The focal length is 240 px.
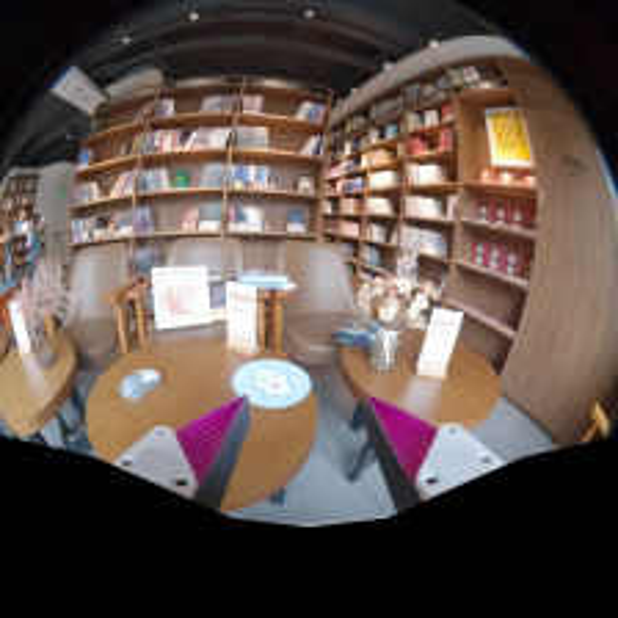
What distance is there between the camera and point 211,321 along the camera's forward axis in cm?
108.8

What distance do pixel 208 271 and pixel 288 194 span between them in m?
1.222

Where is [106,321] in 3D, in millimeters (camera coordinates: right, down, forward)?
(-1086, 72, 939)

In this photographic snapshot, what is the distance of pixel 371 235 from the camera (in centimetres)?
316.0

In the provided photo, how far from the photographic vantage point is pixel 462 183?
1.594 meters

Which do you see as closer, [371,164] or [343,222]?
[371,164]

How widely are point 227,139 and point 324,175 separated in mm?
961

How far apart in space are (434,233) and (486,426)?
1821mm

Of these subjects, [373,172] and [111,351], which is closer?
[111,351]

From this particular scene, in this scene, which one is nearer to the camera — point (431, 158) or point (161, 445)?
point (161, 445)

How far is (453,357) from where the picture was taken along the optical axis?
795 millimetres

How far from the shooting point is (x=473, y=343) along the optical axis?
6.146ft

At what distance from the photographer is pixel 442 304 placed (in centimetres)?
200.5

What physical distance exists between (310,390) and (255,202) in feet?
6.762

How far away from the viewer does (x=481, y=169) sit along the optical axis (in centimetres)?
149.1

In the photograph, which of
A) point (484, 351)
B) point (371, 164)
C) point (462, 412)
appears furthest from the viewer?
point (371, 164)

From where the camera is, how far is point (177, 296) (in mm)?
1015

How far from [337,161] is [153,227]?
3.451 meters

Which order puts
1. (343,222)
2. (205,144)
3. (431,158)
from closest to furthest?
1. (205,144)
2. (431,158)
3. (343,222)

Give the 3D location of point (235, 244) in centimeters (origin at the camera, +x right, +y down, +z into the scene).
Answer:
(-40.4, -35.2, 126.1)

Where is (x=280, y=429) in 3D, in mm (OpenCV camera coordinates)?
(-60, 249, 450)

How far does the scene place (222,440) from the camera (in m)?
0.100

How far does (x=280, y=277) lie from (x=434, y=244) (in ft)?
5.864
